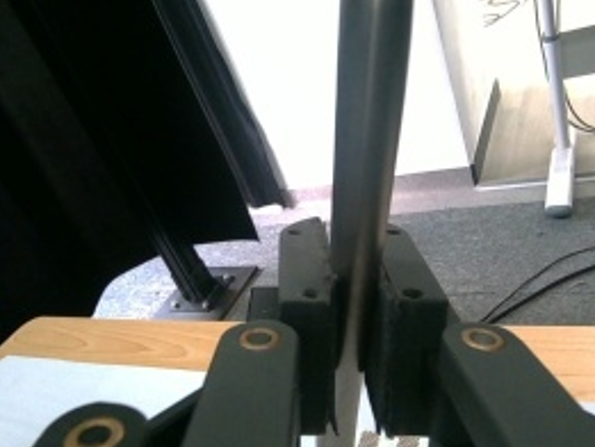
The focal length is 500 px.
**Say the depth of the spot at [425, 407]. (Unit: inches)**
3.2 inches

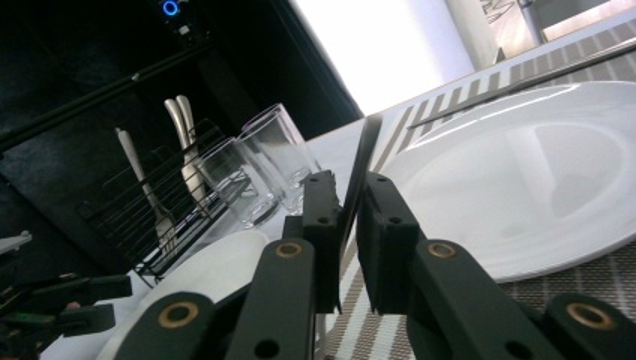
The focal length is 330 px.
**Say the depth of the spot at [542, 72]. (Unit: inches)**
12.7 inches

